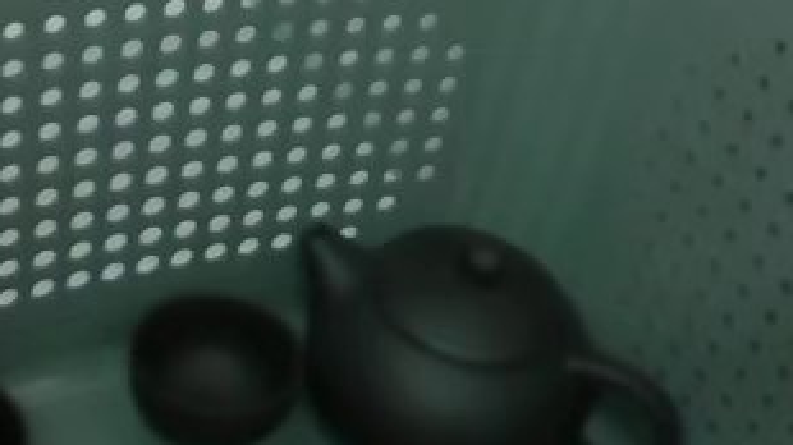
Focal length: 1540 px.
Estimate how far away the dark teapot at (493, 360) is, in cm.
42.6
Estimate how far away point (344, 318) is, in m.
0.426
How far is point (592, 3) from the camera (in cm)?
40.2
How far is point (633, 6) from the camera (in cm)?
39.5
